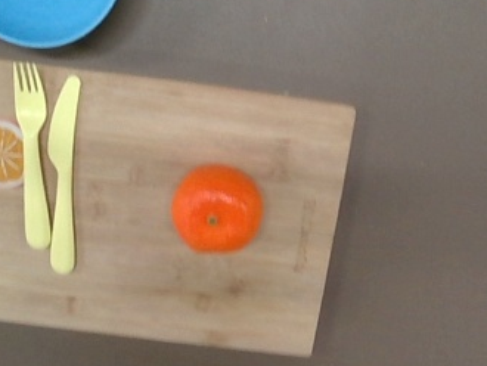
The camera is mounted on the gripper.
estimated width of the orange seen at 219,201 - 7.3 cm
